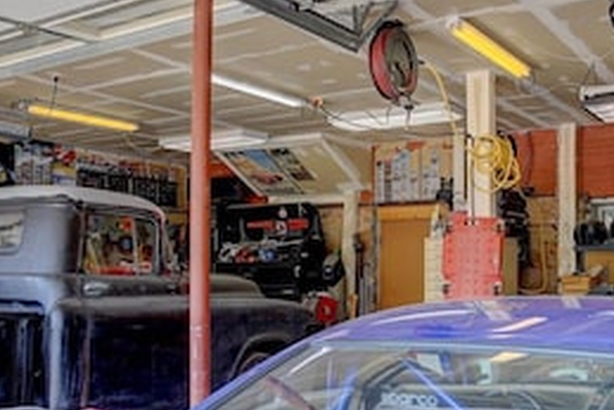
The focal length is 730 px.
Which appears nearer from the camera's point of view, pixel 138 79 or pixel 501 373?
pixel 501 373

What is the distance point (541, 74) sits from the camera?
707 centimetres

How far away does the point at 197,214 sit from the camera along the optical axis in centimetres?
451

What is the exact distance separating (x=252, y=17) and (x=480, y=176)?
2373 millimetres

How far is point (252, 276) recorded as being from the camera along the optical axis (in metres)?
11.0

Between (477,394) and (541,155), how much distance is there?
844 centimetres

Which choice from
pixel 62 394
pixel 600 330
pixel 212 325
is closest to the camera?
pixel 600 330

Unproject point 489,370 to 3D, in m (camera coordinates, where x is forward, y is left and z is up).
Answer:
(1.62, -0.42, -0.38)

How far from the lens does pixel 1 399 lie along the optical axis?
405 centimetres

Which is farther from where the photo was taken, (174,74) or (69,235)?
(174,74)

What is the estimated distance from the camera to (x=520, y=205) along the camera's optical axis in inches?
362

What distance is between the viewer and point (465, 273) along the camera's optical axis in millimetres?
6342

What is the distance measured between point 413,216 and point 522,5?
5.52m

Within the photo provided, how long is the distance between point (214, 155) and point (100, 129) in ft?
7.25

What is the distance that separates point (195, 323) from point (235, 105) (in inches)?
195

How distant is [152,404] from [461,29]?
135 inches

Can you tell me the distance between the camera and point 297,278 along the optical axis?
10.7 metres

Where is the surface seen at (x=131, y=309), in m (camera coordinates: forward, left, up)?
(4.52, 0.99, -0.62)

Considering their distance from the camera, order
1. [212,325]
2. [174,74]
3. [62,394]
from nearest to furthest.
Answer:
1. [62,394]
2. [212,325]
3. [174,74]

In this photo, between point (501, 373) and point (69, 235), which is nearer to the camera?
point (501, 373)

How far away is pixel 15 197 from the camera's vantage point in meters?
4.88

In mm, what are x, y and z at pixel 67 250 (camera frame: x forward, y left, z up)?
(4582, 1353, -278)

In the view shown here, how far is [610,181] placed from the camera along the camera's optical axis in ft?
29.1
